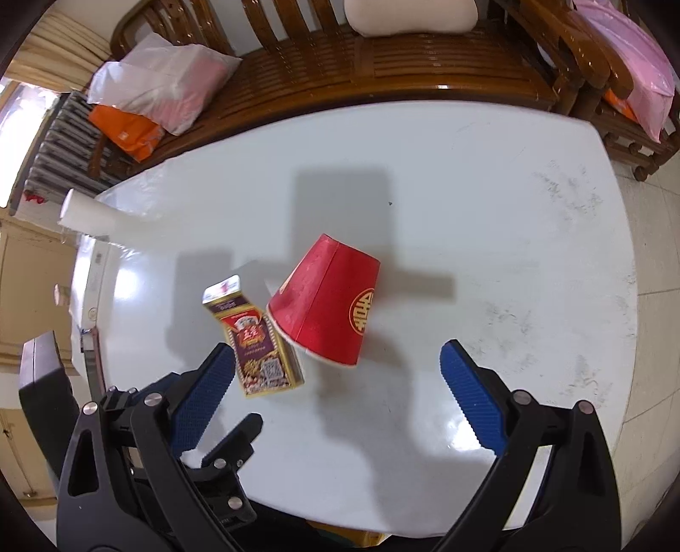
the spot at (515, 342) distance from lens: 178 millimeters
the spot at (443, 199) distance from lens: 217 millimeters
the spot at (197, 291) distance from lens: 277 millimeters
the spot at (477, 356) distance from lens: 186 millimeters
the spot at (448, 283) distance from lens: 204 millimeters
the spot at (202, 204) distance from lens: 302 millimeters
